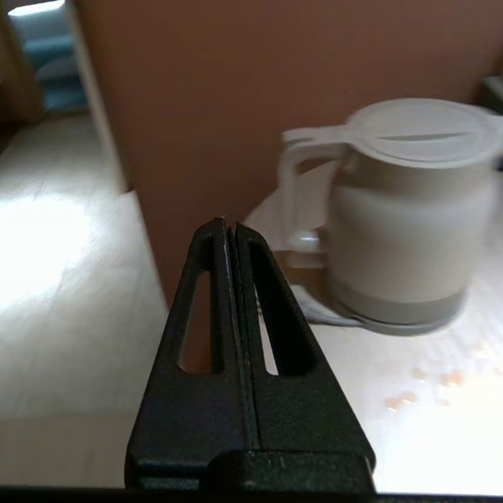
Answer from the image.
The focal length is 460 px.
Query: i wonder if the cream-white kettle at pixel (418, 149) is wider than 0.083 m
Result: yes
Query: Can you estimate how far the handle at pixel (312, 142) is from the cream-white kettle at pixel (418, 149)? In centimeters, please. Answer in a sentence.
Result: In the real scene, the cream-white kettle at pixel (418, 149) and the handle at pixel (312, 142) are separated by 8.6 cm, point to point.
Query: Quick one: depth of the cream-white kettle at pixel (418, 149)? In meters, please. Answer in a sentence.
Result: The z-distance from the camera to the cream-white kettle at pixel (418, 149) is 0.373 m.
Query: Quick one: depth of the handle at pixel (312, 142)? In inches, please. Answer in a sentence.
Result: Relative to the camera, the handle at pixel (312, 142) sits at a depth of 16.1 in.
